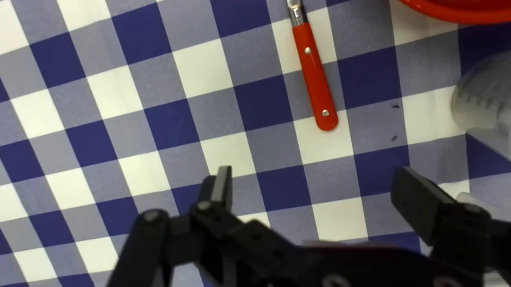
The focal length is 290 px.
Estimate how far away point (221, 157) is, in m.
0.273
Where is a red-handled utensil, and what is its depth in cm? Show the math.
Location: (314, 75)
Endpoints: (301, 67), (321, 62)
Size in pixels = √((321 - 301)² + (67 - 62)²) = 21 px
Actual size ≈ 1.6 cm
Depth = focal length × actual size / size in pixels = 290 × 1.6 / 21 = 22.1 cm
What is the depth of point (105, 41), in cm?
25.9
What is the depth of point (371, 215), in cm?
26.6
